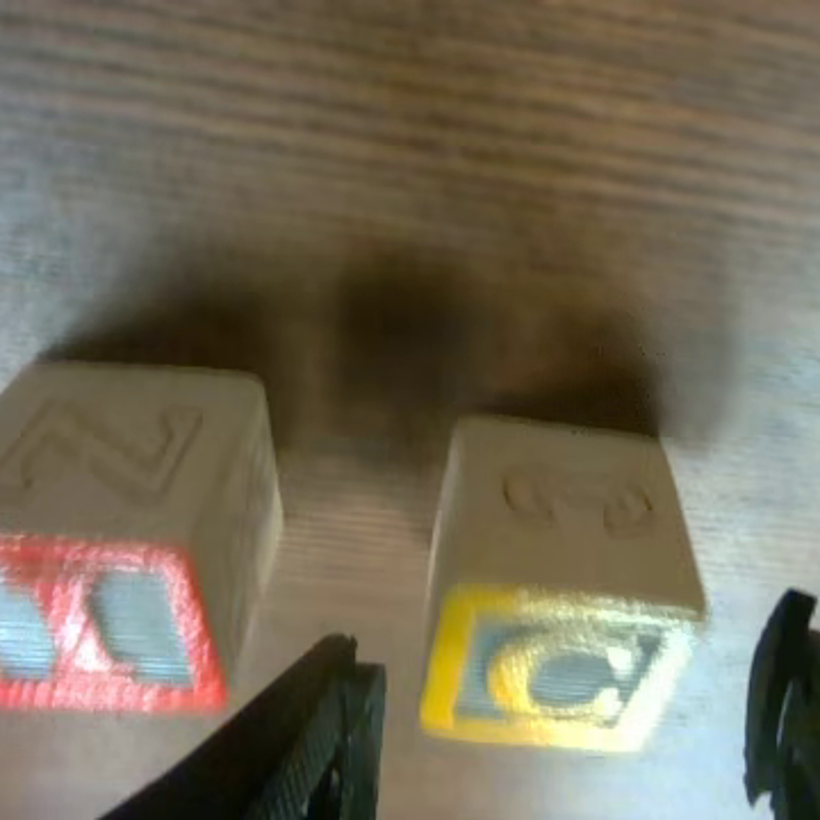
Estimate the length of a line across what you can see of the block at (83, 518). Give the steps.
Real size ≈ 4.1 cm
Edges: (77, 707), (88, 365)
Size in pixels = √((88 − 77)² + (707 − 365)²) = 342 px
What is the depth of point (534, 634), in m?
0.081
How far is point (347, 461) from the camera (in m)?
0.107
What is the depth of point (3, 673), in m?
0.082
